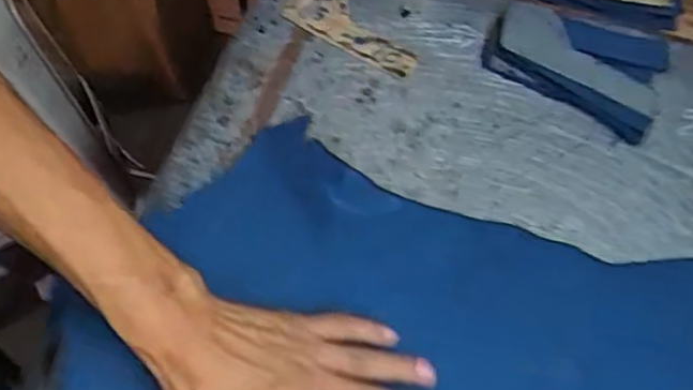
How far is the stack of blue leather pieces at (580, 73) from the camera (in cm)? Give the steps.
Edges: (493, 25), (655, 112)
Real size: about 15.6 cm
Apparent size = sqrt((655 - 493)^2 + (112 - 25)^2) = 184 px
Focal length: about 680 px
Distance from the camera = focal length * real size / apparent size = 680 * 15.6 / 184 = 57.7 cm
